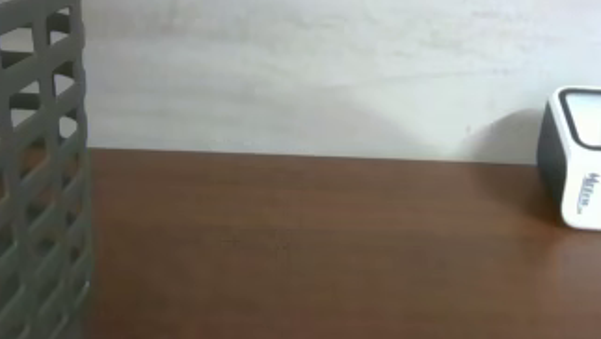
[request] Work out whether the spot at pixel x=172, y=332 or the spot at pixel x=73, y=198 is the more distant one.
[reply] spot at pixel x=172, y=332
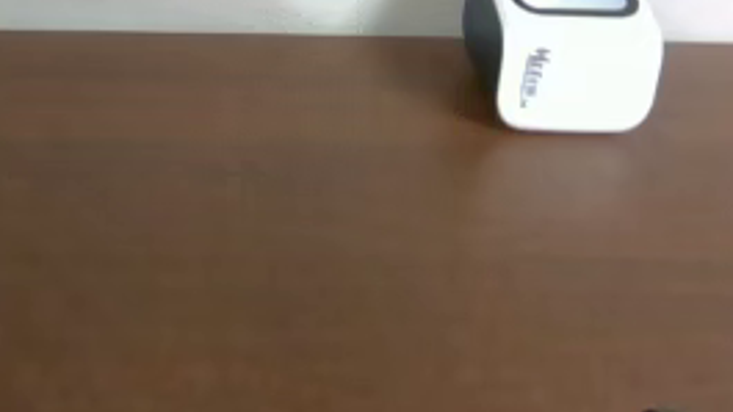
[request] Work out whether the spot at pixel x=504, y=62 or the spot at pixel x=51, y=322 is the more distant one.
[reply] spot at pixel x=504, y=62
